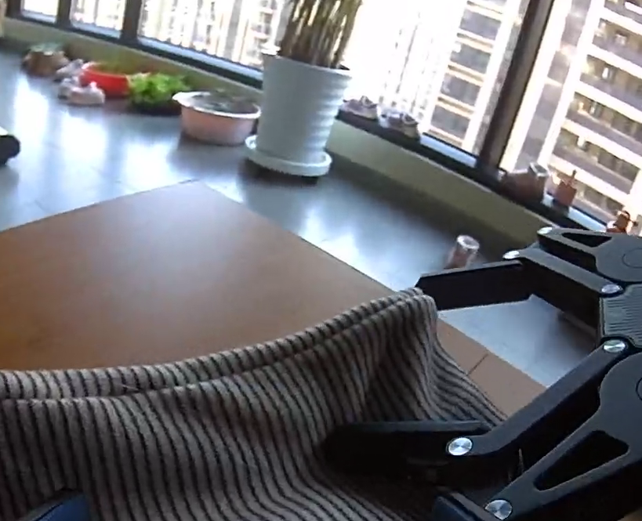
1. Quick one: the spot at (268, 124) nearer the lens than the striped garment at (226, 461)? Answer yes or no.
No.
2. Is the potted plant at (305, 101) at less than 1 metre from the camera? Answer yes or no.
No.
3. The spot at (236, 142) and the spot at (580, 152): which one is nearer to the camera?
spot at (580, 152)
4. How far does the camera sit from the spot at (552, 182), in m? Digits only.
1.96
5. Would you say the spot at (67, 221) is behind the spot at (571, 34), depth-wise, from the camera's view? Answer yes or no.
No.
